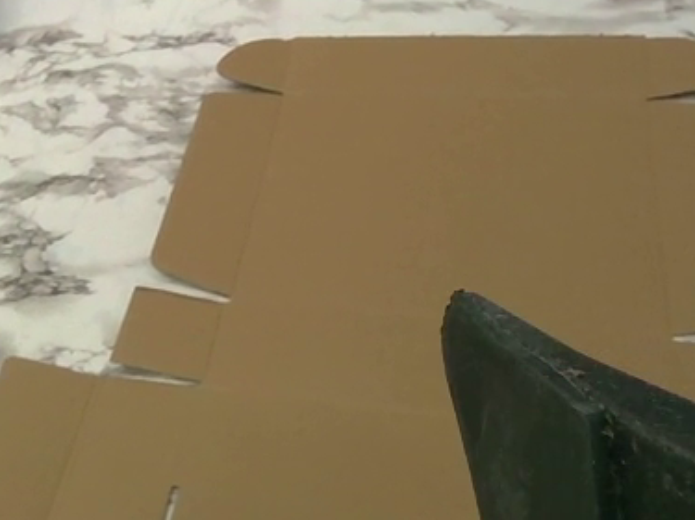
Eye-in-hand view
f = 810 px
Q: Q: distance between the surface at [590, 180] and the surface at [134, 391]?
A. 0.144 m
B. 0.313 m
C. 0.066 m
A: B.
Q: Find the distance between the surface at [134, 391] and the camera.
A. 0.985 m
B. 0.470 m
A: B.
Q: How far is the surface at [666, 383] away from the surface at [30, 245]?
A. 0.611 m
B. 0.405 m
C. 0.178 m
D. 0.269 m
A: B.
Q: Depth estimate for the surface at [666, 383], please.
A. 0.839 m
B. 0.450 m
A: B.
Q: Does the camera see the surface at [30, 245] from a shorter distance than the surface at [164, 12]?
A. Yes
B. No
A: A.
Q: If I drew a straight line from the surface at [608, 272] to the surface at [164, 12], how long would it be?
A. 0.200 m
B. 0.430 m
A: B.
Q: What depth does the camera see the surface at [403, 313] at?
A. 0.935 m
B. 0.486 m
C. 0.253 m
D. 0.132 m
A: B.
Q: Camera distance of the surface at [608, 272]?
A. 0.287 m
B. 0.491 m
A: B.
